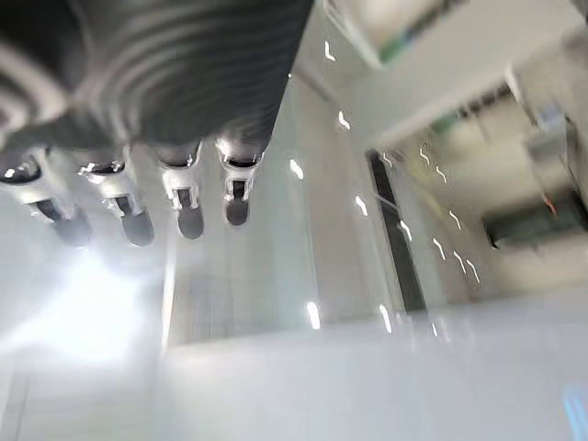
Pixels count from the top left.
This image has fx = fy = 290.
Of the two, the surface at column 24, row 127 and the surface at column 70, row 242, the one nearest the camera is the surface at column 24, row 127.
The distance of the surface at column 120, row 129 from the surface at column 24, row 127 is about 1.2 centimeters.
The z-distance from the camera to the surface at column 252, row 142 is 6.8 centimeters.
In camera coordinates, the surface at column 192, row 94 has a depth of 4.8 centimeters.
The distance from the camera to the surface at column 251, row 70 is 4.8 centimeters.
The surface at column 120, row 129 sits 4.6 centimeters from the camera.
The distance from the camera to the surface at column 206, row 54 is 4.3 centimeters.
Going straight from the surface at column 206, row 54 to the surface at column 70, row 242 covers 11.2 centimeters.
